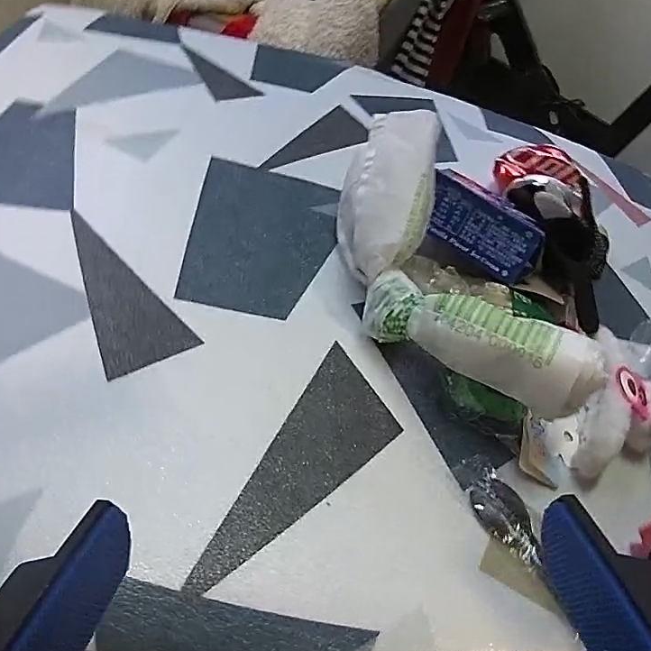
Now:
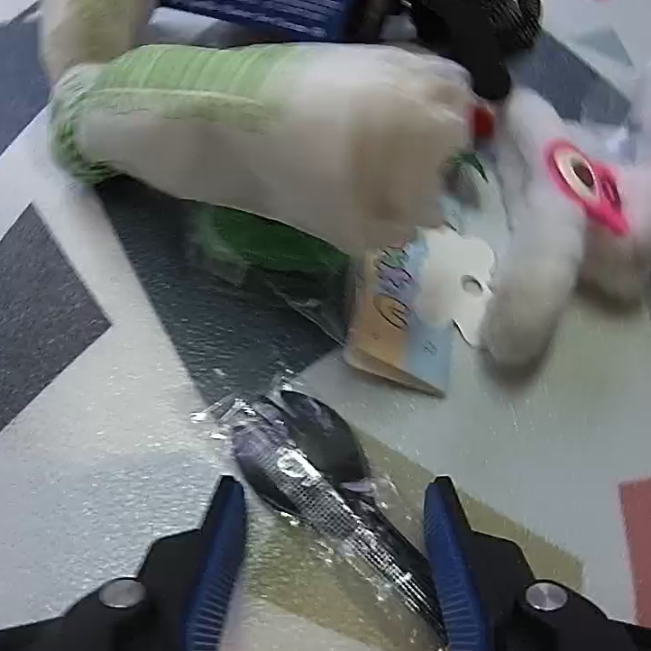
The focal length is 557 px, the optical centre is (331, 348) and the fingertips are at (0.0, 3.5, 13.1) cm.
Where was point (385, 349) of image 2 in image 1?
[538, 463]
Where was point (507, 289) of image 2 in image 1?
[594, 443]
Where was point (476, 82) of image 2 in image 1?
[581, 320]
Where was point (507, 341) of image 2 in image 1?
[590, 467]
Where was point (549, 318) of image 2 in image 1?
[609, 459]
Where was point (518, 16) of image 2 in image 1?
[597, 260]
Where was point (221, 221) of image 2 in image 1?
[475, 390]
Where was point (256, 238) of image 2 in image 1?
[491, 401]
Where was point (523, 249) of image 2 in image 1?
[603, 424]
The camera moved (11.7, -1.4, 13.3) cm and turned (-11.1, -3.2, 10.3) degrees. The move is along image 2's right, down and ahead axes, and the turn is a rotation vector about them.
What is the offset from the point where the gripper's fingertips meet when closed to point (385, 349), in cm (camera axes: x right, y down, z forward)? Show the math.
Match in image 1: (538, 463)
Lens distortion: too large to triangulate
Depth ≈ 14.6 cm
Right of the camera = (x − centre x) × depth / focal length = (385 − 331) × 14.6 / 557 = 1.4 cm
Down from the camera = (y − centre y) × depth / focal length = (349 − 348) × 14.6 / 557 = 0.0 cm
Offset = (right, down, depth) − fingertips = (1.4, 0.0, 14.6) − (0.0, 3.5, 13.1) = (1.4, -3.5, 1.5) cm
Between the fingers? no
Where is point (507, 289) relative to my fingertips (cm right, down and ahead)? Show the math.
Match in image 1: (594, 443)
Lens distortion: too large to triangulate
Depth ≈ 14.1 cm
Right of the camera = (x − centre x) × depth / focal length = (507 − 331) × 14.1 / 557 = 4.5 cm
Down from the camera = (y − centre y) × depth / focal length = (289 − 348) × 14.1 / 557 = -1.5 cm
Offset = (right, down, depth) − fingertips = (4.5, -1.5, 14.1) − (0.0, 3.5, 13.1) = (4.5, -5.0, 1.0) cm
Between the fingers? no
